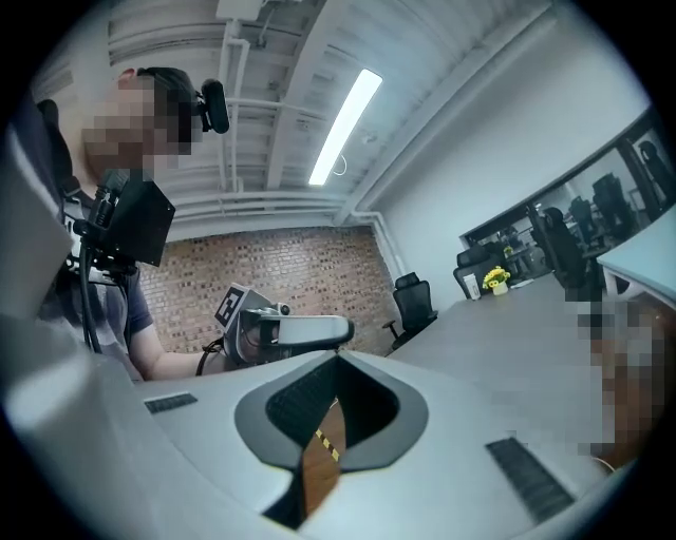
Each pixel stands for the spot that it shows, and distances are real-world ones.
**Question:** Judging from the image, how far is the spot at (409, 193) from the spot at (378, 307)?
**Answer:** 1.86m.

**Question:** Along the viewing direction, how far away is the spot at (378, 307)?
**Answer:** 2.45m.

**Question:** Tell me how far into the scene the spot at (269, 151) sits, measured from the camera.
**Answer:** 1.49m.

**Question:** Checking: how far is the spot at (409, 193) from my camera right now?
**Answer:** 2.21m.

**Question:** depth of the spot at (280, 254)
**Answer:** 2.07m.

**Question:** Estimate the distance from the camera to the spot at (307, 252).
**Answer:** 2.26m.

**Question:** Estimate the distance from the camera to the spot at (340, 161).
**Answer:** 2.06m.

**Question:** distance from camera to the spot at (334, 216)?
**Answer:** 2.63m.

